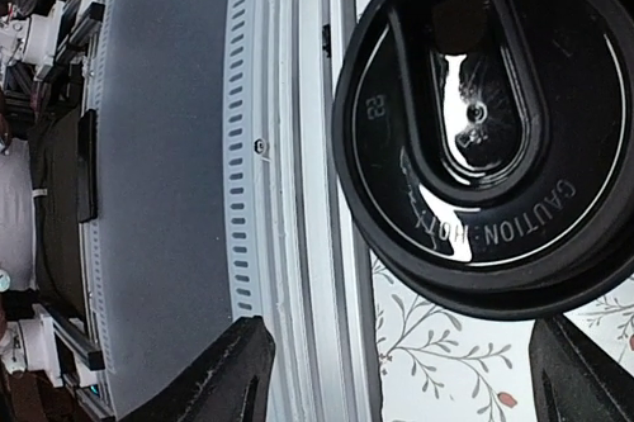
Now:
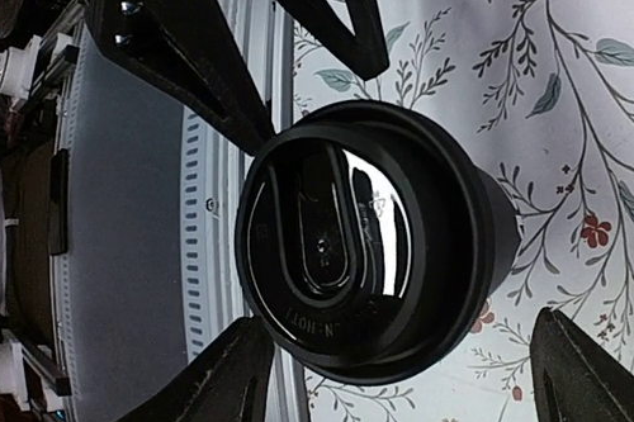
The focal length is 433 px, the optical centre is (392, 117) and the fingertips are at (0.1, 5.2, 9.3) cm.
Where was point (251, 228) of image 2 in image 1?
[358, 105]
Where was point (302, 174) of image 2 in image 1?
[433, 25]
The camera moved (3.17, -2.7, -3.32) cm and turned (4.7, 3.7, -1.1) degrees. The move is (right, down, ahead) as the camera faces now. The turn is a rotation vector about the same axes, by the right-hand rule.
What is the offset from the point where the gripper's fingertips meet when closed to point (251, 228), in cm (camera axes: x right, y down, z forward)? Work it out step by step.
In image 1: (358, 105)
Lens distortion: too large to triangulate
Estimated depth ≈ 12.7 cm
Right of the camera ≈ -4.4 cm
Down from the camera ≈ 3.5 cm
From the fingertips = (right, down, depth) − fingertips = (-4.4, 3.5, 12.7) − (0.1, 5.2, 9.3) = (-4.5, -1.7, 3.4) cm
Would closing now pinch that exact spot? no
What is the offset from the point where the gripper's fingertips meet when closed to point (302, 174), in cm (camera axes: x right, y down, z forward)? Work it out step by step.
In image 1: (433, 25)
Lens distortion: small
Without the rotation = (433, 25) rotated by (-4.7, -3.7, 1.1) degrees = (406, 62)
Disparity in y = 62 − 174 = -112 px
Pixels from centre = 62 − 117 = -55 px
Depth = (focal length × move down − pixels from centre × move ahead) ÷ disparity = (433 × (-2.7) − (-55) × (-3.32)) ÷ (-112) = (-1169.1 − 182.6) ÷ (-112) = -1351.7 ÷ (-112) = 12.1 cm
Right of the camera = (x − centre x) × depth ÷ focal length = (302 − 392) × 12.1 ÷ 433 = -2.5 cm
Down from the camera = (y − centre y) × depth ÷ focal length = (174 − 117) × 12.1 ÷ 433 = 1.6 cm
From the fingertips = (right, down, depth) − fingertips = (-2.5, 1.6, 12.1) − (0.1, 5.2, 9.3) = (-2.6, -3.6, 2.8) cm
Would closing now pinch that exact spot? no
